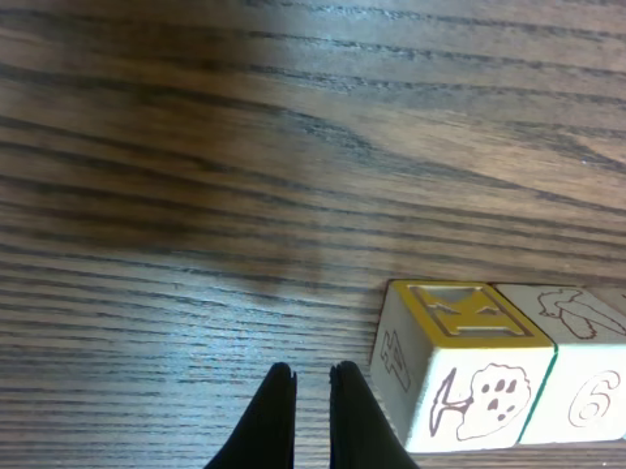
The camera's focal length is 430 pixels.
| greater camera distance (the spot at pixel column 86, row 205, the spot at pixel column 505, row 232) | the spot at pixel column 505, row 232 |
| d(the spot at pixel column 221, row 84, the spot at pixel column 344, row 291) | 2 in |
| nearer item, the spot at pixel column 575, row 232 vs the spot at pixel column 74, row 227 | the spot at pixel column 74, row 227 |
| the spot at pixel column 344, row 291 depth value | 4 in |
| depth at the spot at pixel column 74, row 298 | 4 in |
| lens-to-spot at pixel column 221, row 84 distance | 3 in |
